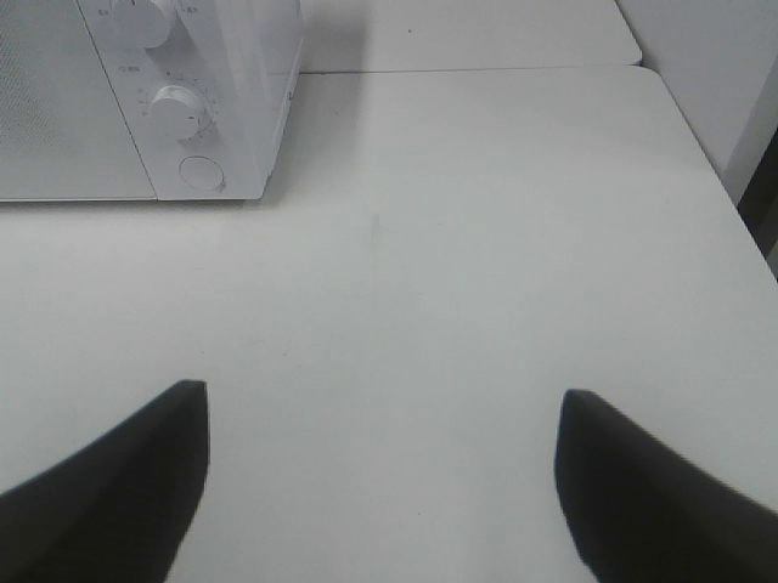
How much farther forward along the gripper's axis is the microwave located at (136, 100) than the fingertips (centimeters)?
Answer: 37.8
quick check: the microwave located at (136, 100) left or right of the tool tip
Answer: left
From what the wrist cam shows, up or down to be dead-on the microwave located at (136, 100)?
Answer: up
